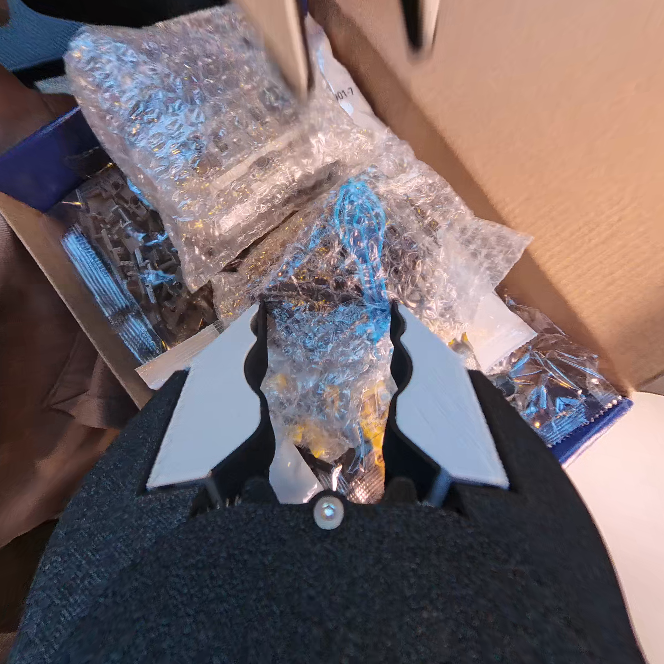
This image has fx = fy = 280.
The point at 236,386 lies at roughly 0.084 m from the camera.
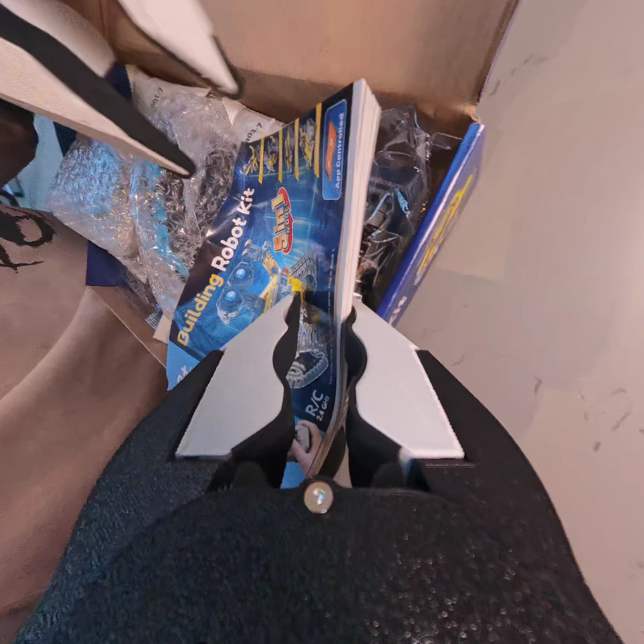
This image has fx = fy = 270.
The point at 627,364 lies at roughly 0.135 m from the camera.
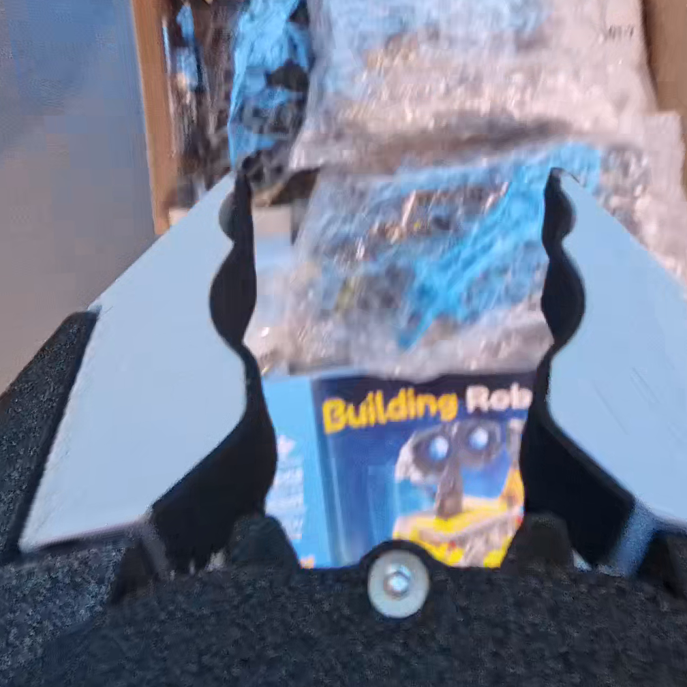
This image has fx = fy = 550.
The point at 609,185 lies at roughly 0.184 m from the camera.
